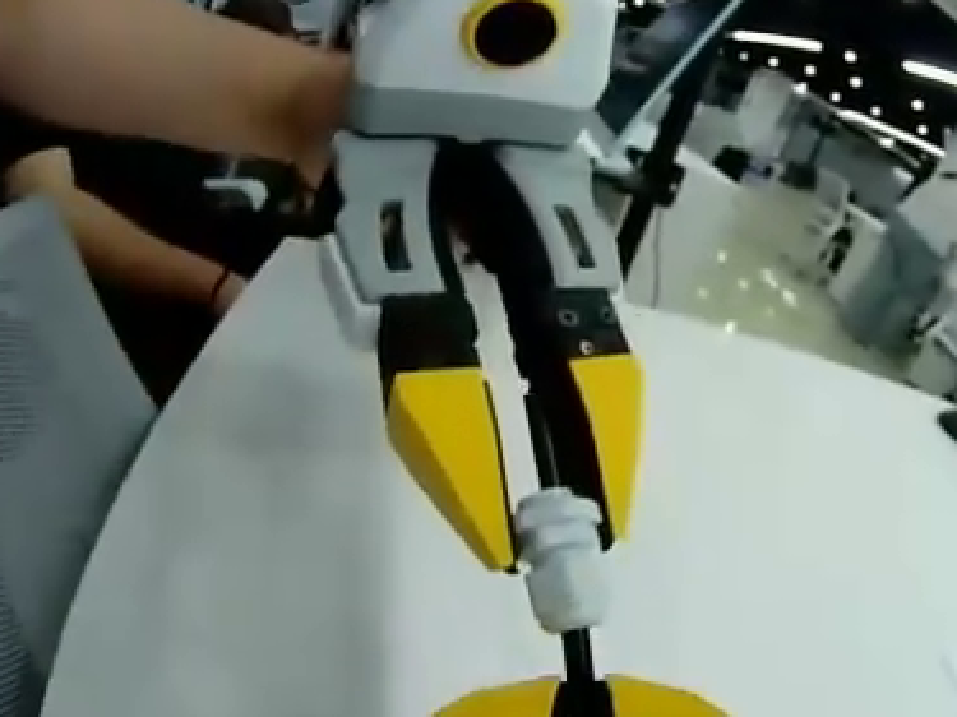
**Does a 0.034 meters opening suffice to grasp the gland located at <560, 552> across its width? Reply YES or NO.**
YES.

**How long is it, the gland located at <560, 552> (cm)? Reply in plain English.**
The estimated length of the gland located at <560, 552> is 3.2 centimeters.

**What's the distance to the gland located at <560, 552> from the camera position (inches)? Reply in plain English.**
From the lens, the gland located at <560, 552> is about 4.5 inches away.

